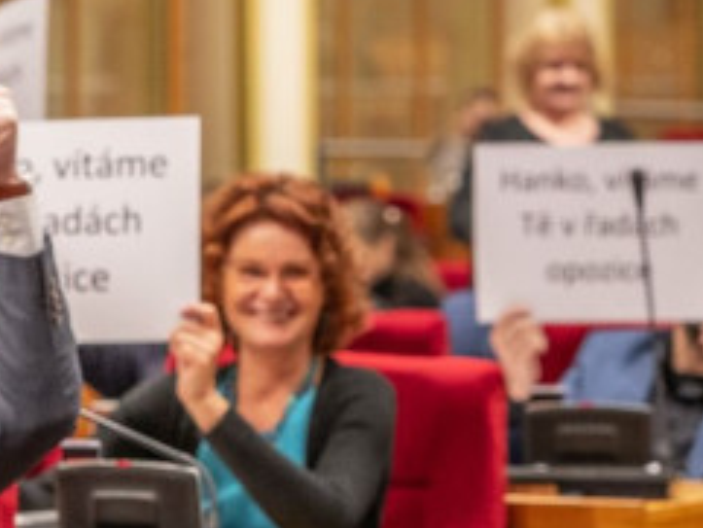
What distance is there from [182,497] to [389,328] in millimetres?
1610

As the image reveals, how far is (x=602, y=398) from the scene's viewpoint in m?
6.15

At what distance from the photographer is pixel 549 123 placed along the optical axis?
7.52 metres

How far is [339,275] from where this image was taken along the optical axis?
4786 millimetres

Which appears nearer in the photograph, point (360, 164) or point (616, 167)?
point (616, 167)

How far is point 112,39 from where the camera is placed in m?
14.0

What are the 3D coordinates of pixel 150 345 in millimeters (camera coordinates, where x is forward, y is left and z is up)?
(5657, 374, -152)

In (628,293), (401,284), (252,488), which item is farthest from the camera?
(401,284)

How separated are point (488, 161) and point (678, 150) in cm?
37

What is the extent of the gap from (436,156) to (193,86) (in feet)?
3.93

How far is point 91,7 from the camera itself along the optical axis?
14019mm

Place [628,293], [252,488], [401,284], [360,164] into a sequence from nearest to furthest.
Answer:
[252,488] → [628,293] → [401,284] → [360,164]

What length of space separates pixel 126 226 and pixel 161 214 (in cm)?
6

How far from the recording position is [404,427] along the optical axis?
4.79m

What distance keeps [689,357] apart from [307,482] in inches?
68.8

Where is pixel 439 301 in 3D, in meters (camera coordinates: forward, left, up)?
(8.21, -0.24, -0.10)

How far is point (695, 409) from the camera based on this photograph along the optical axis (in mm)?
5976

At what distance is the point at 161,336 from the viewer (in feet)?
15.4

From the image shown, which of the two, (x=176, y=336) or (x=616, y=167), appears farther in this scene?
(x=616, y=167)

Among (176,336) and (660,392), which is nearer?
(176,336)

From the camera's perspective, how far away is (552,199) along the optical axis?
593 centimetres

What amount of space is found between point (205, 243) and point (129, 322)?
0.22 metres

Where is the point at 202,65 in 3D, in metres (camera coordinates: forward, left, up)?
(13.72, 0.67, 0.89)
